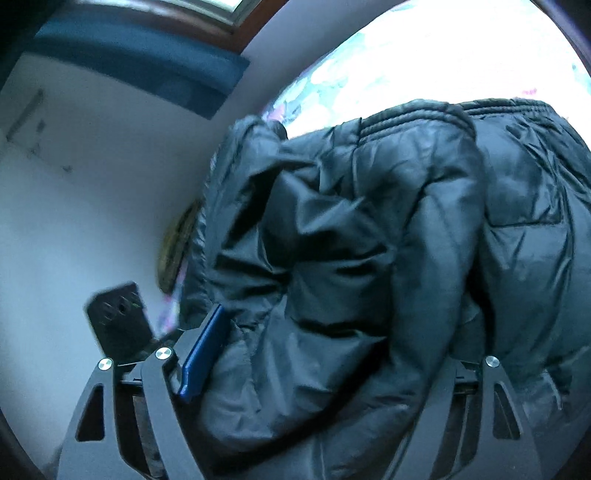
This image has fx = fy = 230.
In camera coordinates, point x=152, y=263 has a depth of 40.5 inches.
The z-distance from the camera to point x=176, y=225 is 34.7 inches.
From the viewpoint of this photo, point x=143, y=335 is 8.6 inches away.
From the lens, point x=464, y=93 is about 5.6 inches away.
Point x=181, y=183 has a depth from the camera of 44.6 inches.
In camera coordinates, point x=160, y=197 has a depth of 41.4 inches.
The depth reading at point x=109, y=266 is 33.9 inches.
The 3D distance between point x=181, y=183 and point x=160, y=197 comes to 6.0 inches.
